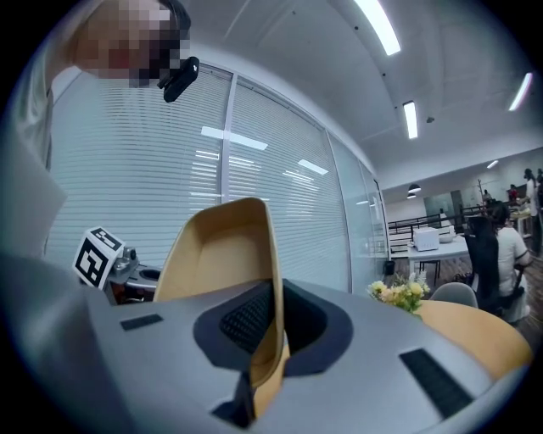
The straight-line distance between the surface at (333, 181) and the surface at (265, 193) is eighty-one centimetres.
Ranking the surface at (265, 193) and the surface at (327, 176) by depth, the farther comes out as the surface at (327, 176).
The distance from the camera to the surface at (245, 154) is sixty-two centimetres.
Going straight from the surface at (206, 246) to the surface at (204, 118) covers sixty-eight centimetres.
